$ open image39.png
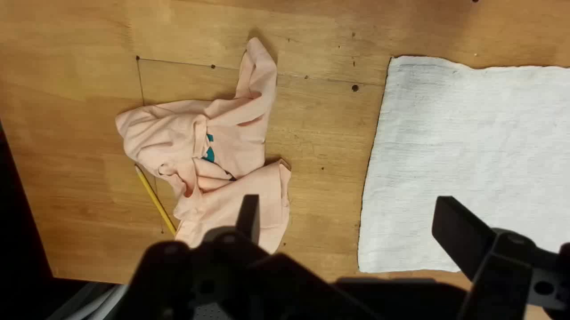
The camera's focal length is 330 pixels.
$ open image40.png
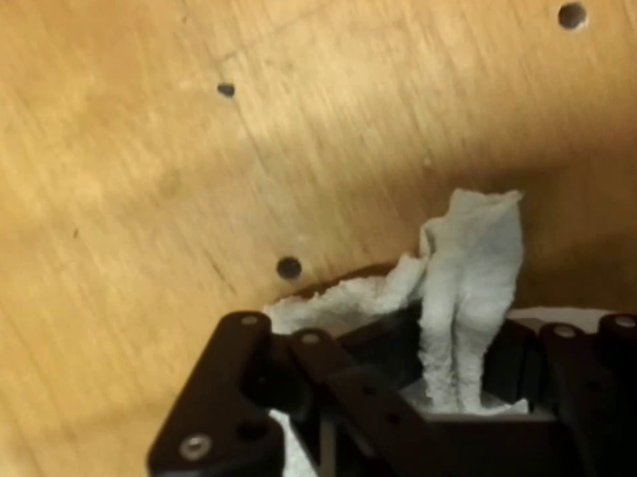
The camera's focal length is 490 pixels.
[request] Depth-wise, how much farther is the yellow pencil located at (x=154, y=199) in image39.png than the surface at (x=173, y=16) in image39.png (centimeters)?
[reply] 14.2 cm
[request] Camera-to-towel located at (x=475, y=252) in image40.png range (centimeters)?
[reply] 15.2 cm
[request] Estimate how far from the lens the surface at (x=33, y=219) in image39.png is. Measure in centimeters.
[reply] 60.8 cm
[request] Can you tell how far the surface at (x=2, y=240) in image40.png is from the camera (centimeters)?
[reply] 19.7 cm
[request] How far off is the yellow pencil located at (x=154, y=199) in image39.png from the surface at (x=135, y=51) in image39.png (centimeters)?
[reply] 24.7 cm
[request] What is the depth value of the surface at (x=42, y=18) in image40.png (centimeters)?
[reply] 18.3 cm
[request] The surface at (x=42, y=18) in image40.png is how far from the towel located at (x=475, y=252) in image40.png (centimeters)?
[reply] 17.6 cm
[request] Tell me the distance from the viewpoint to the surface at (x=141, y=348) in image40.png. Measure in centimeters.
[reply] 19.6 cm
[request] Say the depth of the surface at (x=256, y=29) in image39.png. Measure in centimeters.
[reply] 42.5 cm
